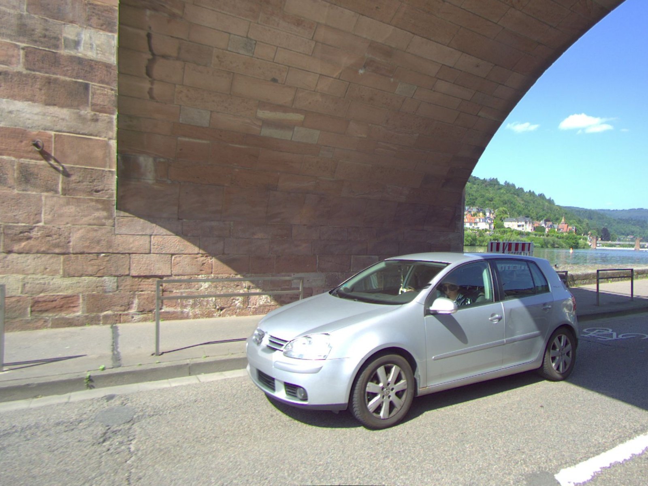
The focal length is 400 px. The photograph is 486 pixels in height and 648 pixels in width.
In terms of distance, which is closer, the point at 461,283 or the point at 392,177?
the point at 461,283

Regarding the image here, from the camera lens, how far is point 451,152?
8476mm

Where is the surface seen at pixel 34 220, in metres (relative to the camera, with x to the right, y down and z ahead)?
(-4.13, -0.31, 5.96)

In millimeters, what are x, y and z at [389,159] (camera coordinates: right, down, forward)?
(1329, -1604, 7944)

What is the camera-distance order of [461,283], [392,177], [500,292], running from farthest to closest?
[392,177] → [461,283] → [500,292]

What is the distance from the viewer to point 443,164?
8615 mm

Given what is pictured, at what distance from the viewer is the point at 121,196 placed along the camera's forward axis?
6.38m

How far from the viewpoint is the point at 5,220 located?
5789mm

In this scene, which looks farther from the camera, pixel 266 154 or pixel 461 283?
pixel 266 154

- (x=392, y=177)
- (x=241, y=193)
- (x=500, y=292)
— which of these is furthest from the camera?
(x=392, y=177)

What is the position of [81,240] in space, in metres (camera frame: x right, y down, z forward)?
(-3.64, -0.04, 6.23)

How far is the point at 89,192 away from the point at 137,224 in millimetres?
791

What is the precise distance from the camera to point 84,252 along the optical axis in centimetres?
625

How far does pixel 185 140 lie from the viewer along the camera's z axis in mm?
6286

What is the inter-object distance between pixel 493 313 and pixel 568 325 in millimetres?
1381

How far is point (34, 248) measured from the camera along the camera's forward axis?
19.5ft

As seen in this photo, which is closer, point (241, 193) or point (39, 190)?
point (39, 190)

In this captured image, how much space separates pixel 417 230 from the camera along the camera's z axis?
9.25 meters

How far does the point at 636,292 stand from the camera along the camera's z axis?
11928mm

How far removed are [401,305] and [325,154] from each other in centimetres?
432

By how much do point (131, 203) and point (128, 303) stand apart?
1.53 meters

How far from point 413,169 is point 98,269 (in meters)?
6.03

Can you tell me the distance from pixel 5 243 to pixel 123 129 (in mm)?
2214
